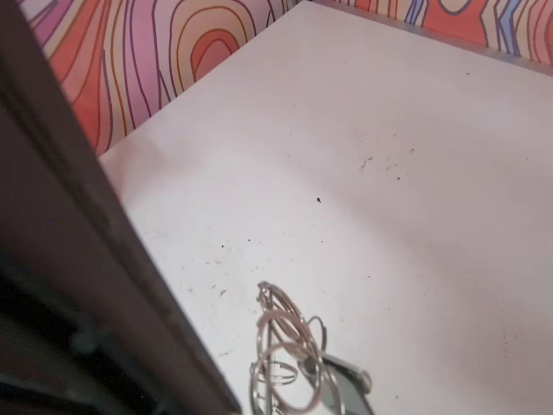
(1) What's the depth of point (411, 94) in this frame? No need to be exact.
Solution: 19 in
(2) What's nearer the camera in this picture, point (461, 12) or point (507, 76)?
Solution: point (507, 76)
(3) What's the depth to point (222, 180)? No need to be exact.
Solution: 18 in
(4) point (333, 9) or point (538, 388) nearer to camera
Solution: point (538, 388)
(5) Estimate the distance from the camera to point (366, 142). No need to be exact.
Solution: 18 in
(6) In three-dimensional space, how far apart are point (461, 12) and point (411, 94)? No need to be exact.
Solution: 6 in
(7) How far from point (222, 180) is point (333, 9)? No need to be exact.
Solution: 14 in
